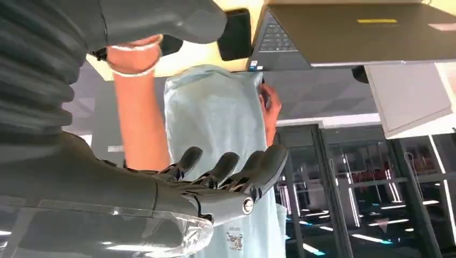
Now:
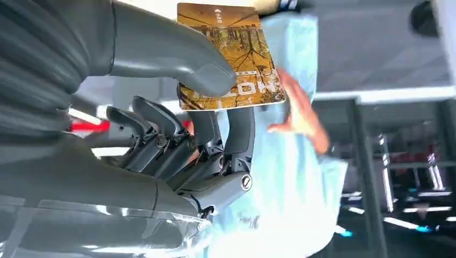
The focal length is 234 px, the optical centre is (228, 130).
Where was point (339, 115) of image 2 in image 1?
[304, 138]
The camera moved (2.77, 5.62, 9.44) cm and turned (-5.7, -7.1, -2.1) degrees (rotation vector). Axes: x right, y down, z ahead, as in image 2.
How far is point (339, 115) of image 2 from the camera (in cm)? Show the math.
Same point in image 1: (304, 138)
Lens distortion: small
Corrected for the turn = (304, 138) rotated by (5.7, 7.1, 2.1) degrees = (338, 118)
Shift in y = 118 − 115 = 3 px, too small to triangulate
Estimated depth ≈ 412.6 cm
